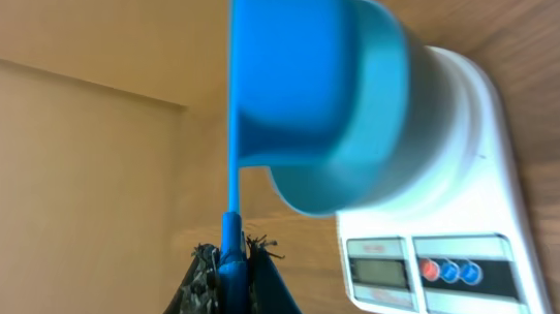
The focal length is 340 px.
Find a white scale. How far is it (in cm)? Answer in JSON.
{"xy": [442, 267], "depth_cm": 23.4}
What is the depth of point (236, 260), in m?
0.077
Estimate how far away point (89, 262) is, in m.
0.802
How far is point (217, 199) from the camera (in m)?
0.671
